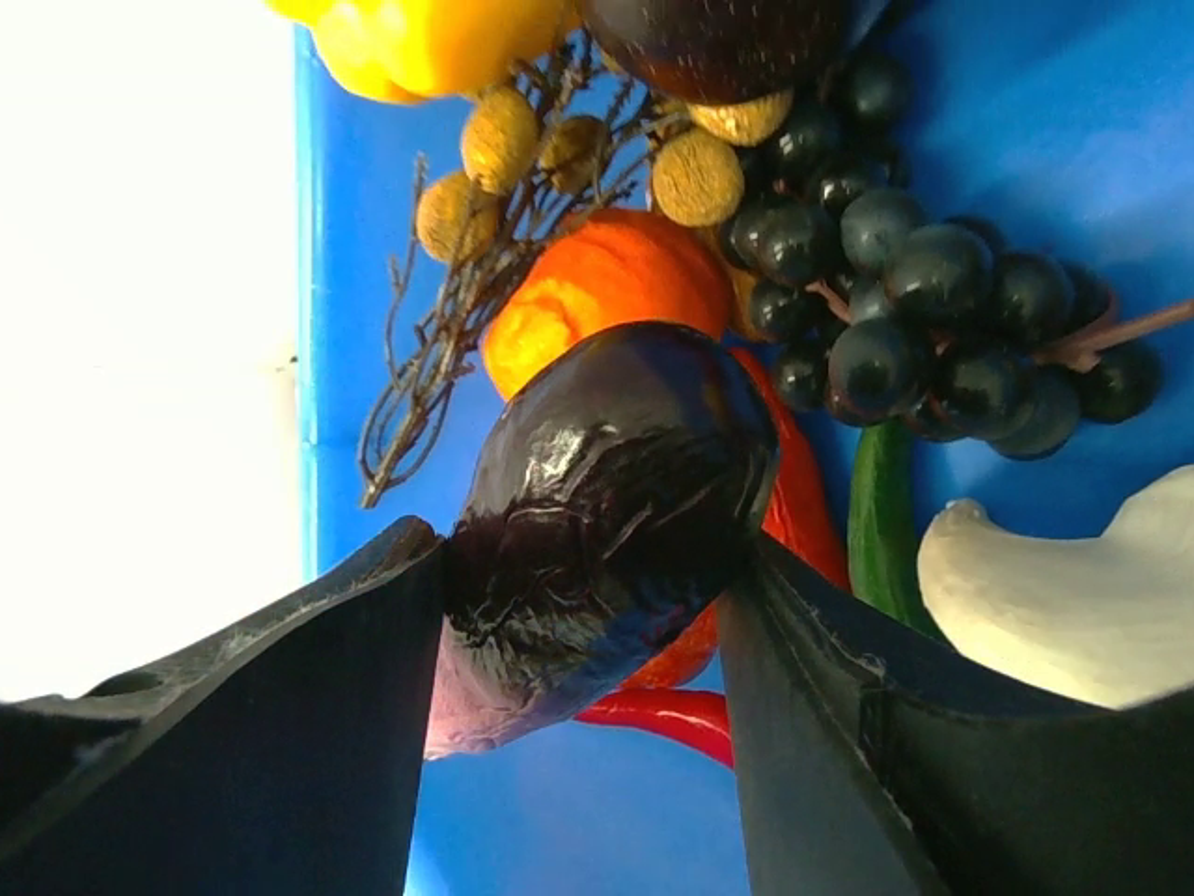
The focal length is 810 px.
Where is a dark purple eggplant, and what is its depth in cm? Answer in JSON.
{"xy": [609, 523], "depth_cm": 10.3}
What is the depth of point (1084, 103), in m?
0.16
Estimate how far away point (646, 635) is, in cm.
11.4
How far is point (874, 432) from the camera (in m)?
0.20
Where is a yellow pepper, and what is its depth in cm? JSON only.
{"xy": [411, 51], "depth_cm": 16.2}
